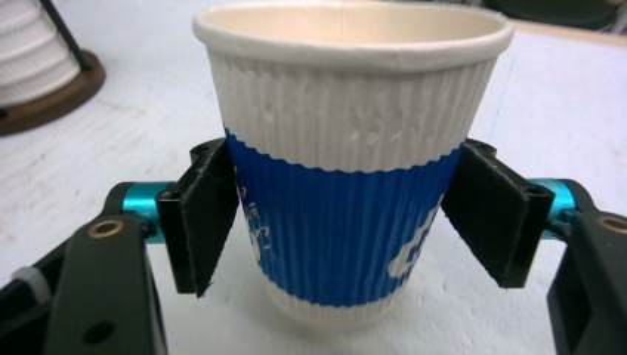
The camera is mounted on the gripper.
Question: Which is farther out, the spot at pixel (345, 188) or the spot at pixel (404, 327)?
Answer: The spot at pixel (404, 327).

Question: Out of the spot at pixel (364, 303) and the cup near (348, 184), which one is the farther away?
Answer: The spot at pixel (364, 303).

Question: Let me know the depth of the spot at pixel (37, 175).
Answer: Approximately 18.4 centimetres.

